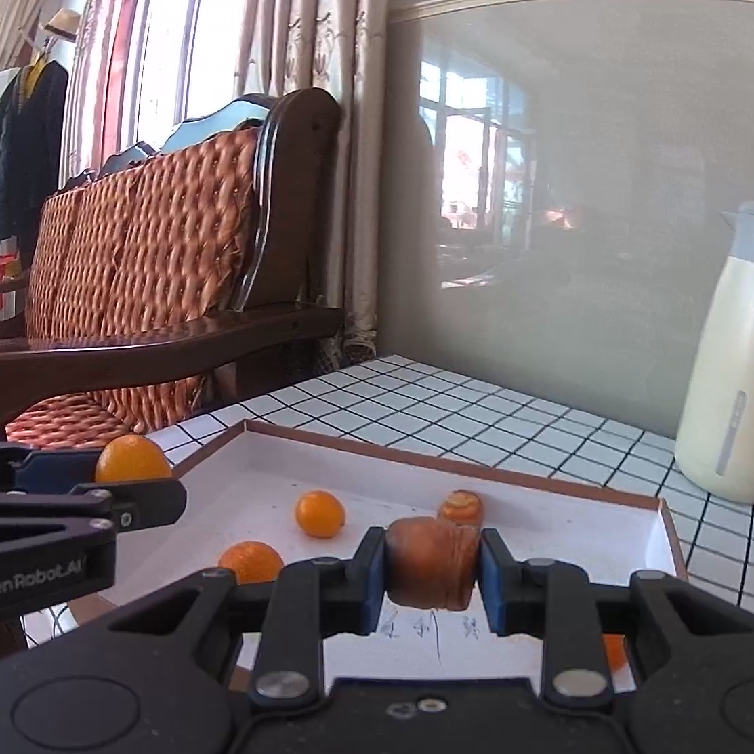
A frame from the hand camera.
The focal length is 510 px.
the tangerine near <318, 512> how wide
1.4 inches
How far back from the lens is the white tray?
15.6 inches
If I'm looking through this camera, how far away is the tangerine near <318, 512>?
13.1 inches
